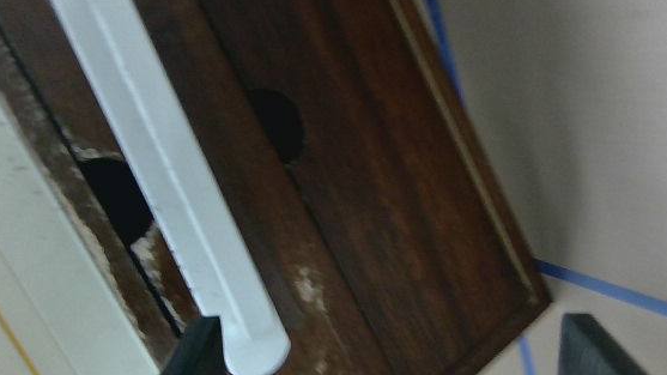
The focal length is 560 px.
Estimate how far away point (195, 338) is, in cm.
12.9
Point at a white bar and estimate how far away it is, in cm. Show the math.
Pixel: (98, 17)
Opposite edges: (130, 165), (193, 135)
Size in the image = sqrt((193 - 130)**2 + (165 - 135)**2) = 70 px
Actual size ~ 2.8 cm
Depth = focal length * actual size / size in the image = 560 * 2.8 / 70 = 22.4 cm
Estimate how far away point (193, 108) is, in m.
0.25
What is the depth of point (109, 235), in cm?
22.9
